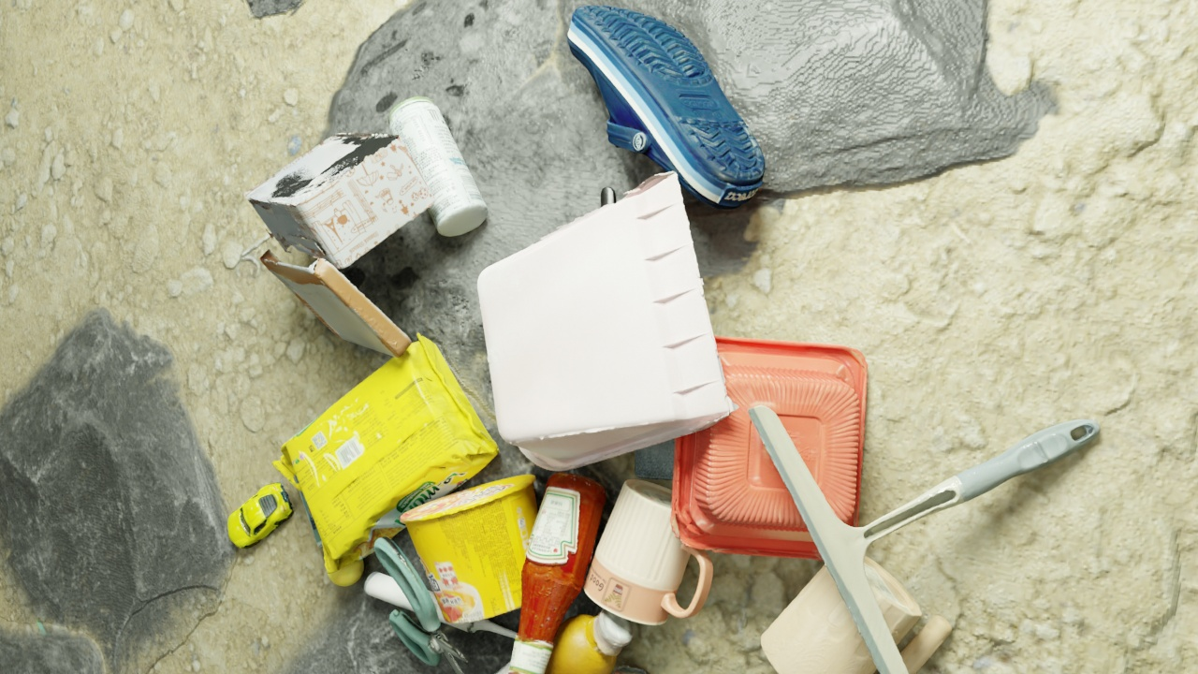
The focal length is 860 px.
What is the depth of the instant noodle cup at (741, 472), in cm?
71.3
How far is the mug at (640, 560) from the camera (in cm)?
77.4
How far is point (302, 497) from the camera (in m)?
0.986
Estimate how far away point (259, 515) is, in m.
1.013
